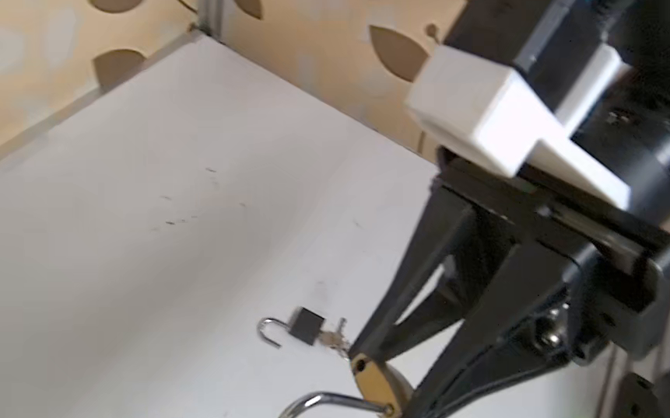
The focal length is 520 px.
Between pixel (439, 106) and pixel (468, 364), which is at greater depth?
pixel (468, 364)
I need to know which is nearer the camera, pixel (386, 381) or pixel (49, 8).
pixel (386, 381)
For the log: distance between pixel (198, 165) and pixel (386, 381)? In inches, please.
~19.9 inches
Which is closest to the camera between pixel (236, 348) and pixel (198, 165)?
pixel (236, 348)
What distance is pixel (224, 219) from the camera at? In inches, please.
~24.1 inches
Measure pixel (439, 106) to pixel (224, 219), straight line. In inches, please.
~19.0 inches
